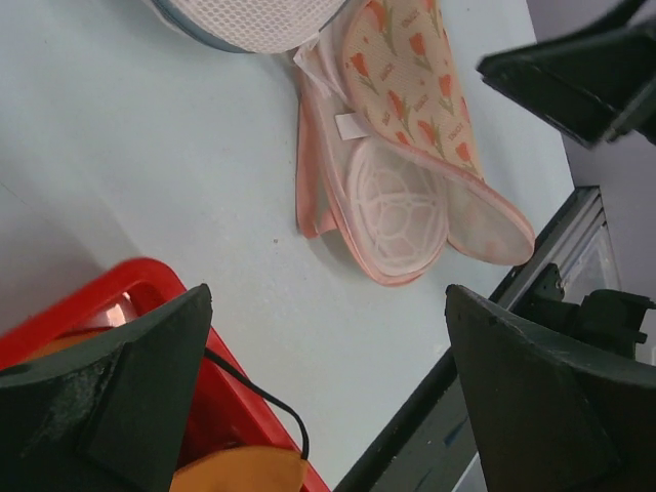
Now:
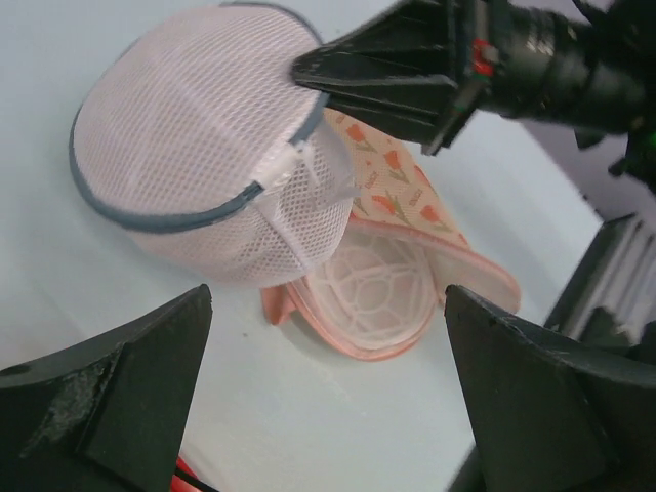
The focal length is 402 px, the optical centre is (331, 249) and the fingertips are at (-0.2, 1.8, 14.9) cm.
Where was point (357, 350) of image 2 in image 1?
[379, 274]
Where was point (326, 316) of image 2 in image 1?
[362, 239]
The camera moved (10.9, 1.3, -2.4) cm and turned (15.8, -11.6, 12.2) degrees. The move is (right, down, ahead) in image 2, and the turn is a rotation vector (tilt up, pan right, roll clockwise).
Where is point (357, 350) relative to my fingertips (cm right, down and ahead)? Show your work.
Same point in image 1: (379, 274)
Lens distortion: small
With the camera's turn undone = (379, 274) rotated by (-15.8, 11.6, -12.2) degrees = (487, 372)
Disparity in x = 487 - 357 = 130 px
Pixels from centre = 487 - 331 = 156 px
Depth = (focal length * move right - pixels from centre * move ahead) / disparity = (402 * 10.9 - 156 * (-2.4)) / 130 = (4381.8 - (-374.4)) / 130 = 4756.2 / 130 = 36.6 cm
Right of the camera = (x - centre x) * depth / focal length = (357 - 331) * 36.6 / 402 = 2.4 cm
Down from the camera = (y - centre y) * depth / focal length = (350 - 249) * 36.6 / 402 = 9.2 cm
From the fingertips = (right, down, depth) - fingertips = (2.4, 9.2, 36.6) - (-0.2, 1.8, 14.9) = (2.6, 7.4, 21.7) cm
Between the fingers? no
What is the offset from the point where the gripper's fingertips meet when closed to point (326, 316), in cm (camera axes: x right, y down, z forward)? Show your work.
Same point in image 1: (362, 239)
Lens distortion: small
With the camera's turn undone = (362, 239) rotated by (-15.8, 11.6, -12.2) degrees = (458, 337)
Disparity in x = 458 - 326 = 132 px
Pixels from centre = 458 - 331 = 127 px
Depth = (focal length * move right - pixels from centre * move ahead) / disparity = (402 * 10.9 - 127 * (-2.4)) / 132 = (4381.8 - (-304.8)) / 132 = 4686.6 / 132 = 35.5 cm
Right of the camera = (x - centre x) * depth / focal length = (326 - 331) * 35.5 / 402 = -0.4 cm
Down from the camera = (y - centre y) * depth / focal length = (316 - 249) * 35.5 / 402 = 5.9 cm
From the fingertips = (right, down, depth) - fingertips = (-0.4, 5.9, 35.5) - (-0.2, 1.8, 14.9) = (-0.2, 4.1, 20.6) cm
Between the fingers? no
